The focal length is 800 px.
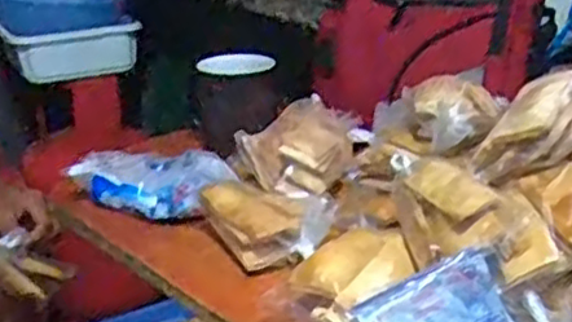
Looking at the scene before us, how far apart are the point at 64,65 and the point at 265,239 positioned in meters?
1.01

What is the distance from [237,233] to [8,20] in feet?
3.50

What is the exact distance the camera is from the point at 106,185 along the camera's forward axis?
725 mm

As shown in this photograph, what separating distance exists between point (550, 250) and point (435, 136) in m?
0.13

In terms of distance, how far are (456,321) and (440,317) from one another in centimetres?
1.1

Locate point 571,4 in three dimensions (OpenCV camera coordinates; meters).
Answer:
(0.278, -0.153, 0.768)

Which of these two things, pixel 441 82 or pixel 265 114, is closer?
pixel 441 82

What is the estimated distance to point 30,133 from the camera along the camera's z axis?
1.61m

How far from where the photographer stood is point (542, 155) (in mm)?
544

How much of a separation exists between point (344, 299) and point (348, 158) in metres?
0.27

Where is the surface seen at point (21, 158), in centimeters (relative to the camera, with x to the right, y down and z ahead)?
(-52.5, -0.4, 162.8)

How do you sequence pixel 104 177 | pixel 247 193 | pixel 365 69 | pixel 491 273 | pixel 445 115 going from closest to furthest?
pixel 491 273, pixel 445 115, pixel 247 193, pixel 104 177, pixel 365 69

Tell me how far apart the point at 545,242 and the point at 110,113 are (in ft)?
3.92

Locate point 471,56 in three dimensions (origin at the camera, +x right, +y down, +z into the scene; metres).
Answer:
(0.182, -0.103, 0.777)

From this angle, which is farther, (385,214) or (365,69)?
(365,69)

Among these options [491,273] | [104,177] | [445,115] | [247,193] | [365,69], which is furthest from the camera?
[365,69]

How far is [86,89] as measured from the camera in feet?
5.06

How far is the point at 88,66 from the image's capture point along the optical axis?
1520 mm

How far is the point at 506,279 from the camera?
1.656 ft

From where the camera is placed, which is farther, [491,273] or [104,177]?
[104,177]

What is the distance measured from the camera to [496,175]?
573 mm

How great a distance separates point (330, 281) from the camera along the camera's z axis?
0.53 meters

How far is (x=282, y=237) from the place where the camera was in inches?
23.85
